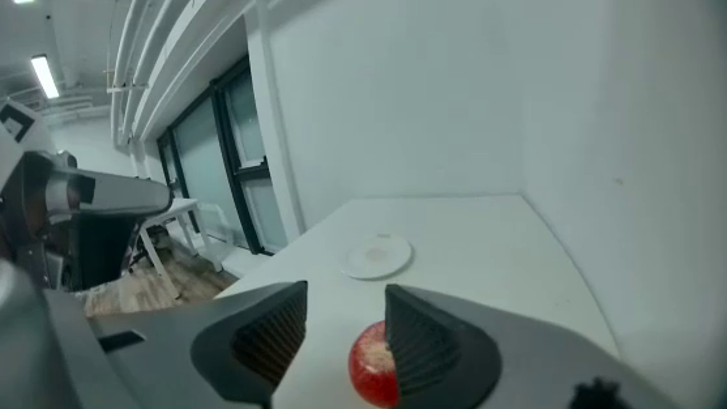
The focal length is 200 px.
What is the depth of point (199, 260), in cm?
195.3
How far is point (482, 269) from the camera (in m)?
0.27
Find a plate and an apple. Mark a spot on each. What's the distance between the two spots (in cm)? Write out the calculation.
Plate: at (376, 258), depth: about 36.9 cm
Apple: at (373, 367), depth: about 12.5 cm
Offset across the image: about 3.9 cm
Depth offset = 36.9 - 12.5 = 24.4 cm
Total distance = sqrt(offset across the image^2 + depth offset^2) = sqrt(3.9^2 + 24.4^2) = 24.7 cm
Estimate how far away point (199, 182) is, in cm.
229.2
